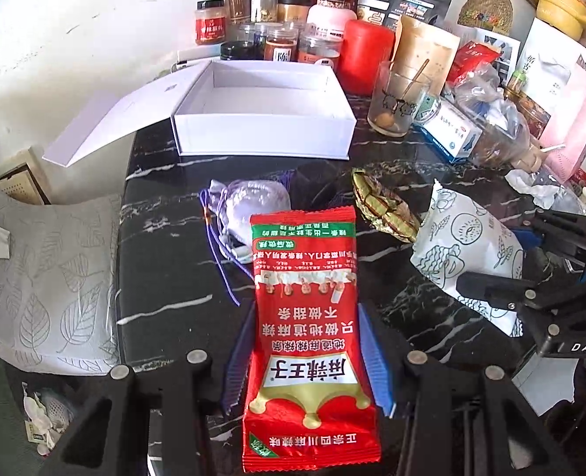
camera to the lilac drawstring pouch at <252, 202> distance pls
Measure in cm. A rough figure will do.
23 cm
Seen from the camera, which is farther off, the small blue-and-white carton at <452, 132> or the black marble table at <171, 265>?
the small blue-and-white carton
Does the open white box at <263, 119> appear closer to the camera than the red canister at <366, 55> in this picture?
yes
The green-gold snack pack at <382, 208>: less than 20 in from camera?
yes
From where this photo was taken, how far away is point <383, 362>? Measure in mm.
78 mm
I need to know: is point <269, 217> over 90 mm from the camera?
yes
